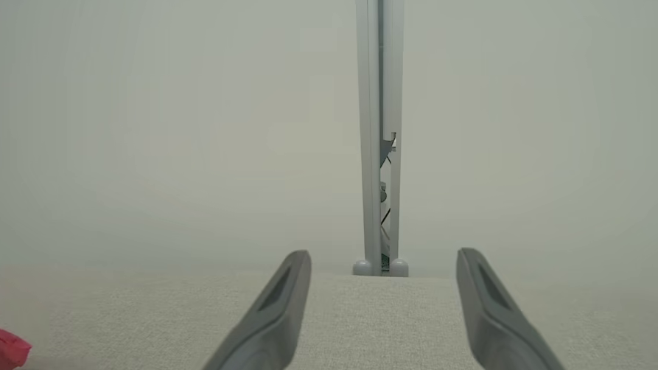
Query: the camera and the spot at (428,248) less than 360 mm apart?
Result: no
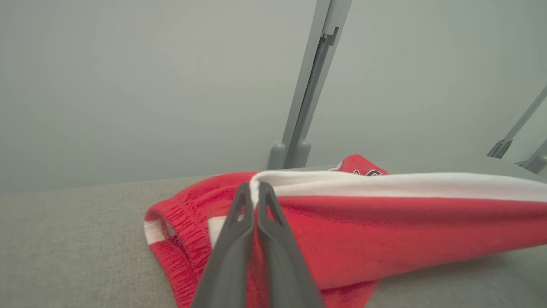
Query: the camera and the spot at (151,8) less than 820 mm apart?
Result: yes
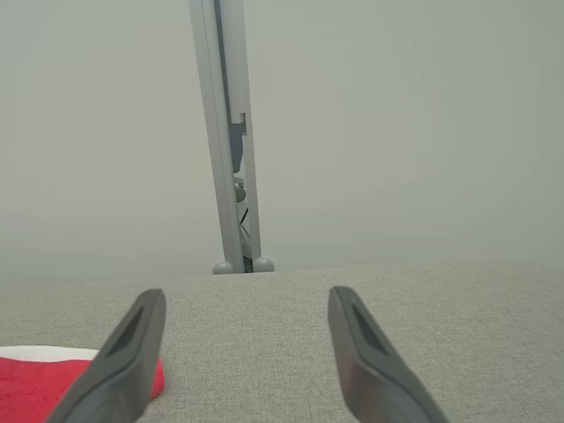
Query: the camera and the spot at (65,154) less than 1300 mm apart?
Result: yes
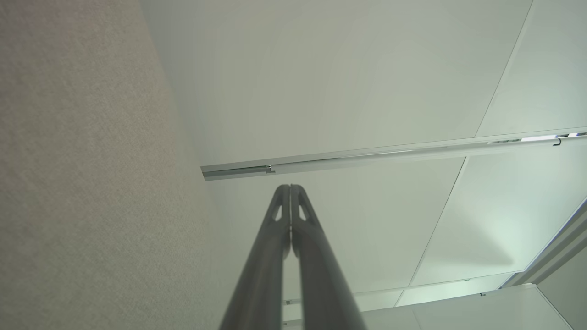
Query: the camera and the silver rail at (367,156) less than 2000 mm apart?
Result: yes
